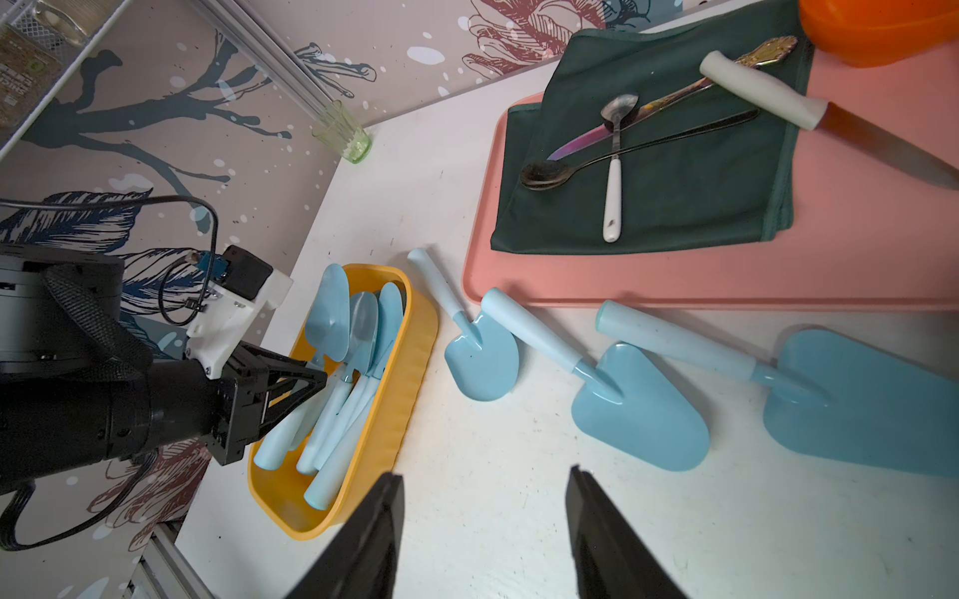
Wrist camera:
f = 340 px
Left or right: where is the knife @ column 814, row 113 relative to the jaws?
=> right
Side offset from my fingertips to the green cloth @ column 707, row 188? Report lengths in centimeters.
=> 18.7 centimeters right
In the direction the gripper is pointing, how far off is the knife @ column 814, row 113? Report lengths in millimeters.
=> 223 millimeters
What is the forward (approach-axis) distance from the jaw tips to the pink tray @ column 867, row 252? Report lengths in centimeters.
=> 14.8 centimeters
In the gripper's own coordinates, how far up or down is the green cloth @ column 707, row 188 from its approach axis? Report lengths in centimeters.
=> 3.7 centimeters up
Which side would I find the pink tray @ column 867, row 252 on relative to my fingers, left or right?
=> right
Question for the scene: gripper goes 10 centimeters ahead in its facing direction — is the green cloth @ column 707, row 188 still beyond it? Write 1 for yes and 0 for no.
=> 1
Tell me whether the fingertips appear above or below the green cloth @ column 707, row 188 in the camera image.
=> below
